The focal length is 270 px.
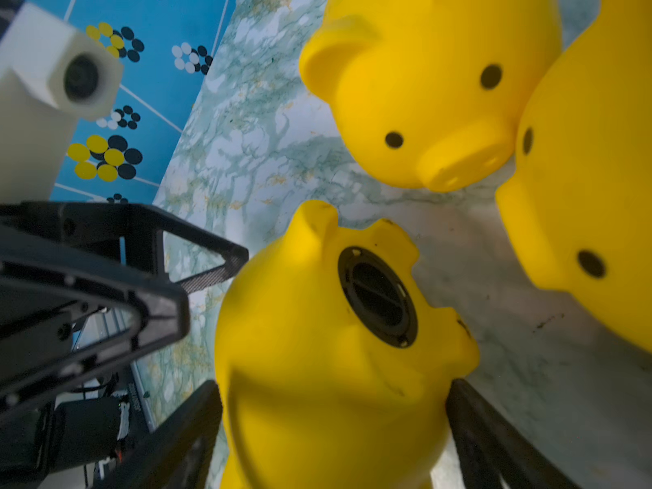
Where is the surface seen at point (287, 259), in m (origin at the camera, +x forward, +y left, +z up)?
(0.096, 0.013, -0.005)

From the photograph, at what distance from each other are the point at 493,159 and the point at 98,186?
1.974ft

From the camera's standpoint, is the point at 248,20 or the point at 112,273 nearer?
the point at 112,273

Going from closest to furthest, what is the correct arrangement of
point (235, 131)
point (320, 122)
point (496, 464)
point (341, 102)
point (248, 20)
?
point (496, 464), point (341, 102), point (320, 122), point (235, 131), point (248, 20)

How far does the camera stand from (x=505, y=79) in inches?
3.70

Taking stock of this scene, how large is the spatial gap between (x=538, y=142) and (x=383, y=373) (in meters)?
0.079

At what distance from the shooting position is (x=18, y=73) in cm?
10.5

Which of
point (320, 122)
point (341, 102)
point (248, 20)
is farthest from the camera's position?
point (248, 20)

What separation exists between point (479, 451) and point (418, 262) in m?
0.103

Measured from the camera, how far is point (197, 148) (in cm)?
40.2

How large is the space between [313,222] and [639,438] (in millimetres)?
143

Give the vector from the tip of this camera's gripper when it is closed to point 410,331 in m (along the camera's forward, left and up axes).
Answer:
(0.001, -0.029, 0.020)

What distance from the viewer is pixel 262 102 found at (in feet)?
1.062

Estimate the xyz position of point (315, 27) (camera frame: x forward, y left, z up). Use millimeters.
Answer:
(296, 12, 223)

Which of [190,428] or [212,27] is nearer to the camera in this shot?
[190,428]

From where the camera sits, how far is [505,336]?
0.134m

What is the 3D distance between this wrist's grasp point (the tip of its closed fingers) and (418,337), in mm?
37

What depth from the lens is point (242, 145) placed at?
0.326 m

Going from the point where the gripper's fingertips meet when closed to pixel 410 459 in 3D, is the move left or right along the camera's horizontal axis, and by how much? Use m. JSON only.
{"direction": "right", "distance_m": 0.025}

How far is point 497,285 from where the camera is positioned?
140mm

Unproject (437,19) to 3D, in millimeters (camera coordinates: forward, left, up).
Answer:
(88, -36, 69)

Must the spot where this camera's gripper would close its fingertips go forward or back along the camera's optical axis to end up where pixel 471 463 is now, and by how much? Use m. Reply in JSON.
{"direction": "back", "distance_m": 0.017}

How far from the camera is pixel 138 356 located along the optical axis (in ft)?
0.289

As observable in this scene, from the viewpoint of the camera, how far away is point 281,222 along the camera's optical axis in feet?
0.822

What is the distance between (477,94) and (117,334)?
0.142m

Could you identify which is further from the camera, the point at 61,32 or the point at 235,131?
the point at 235,131
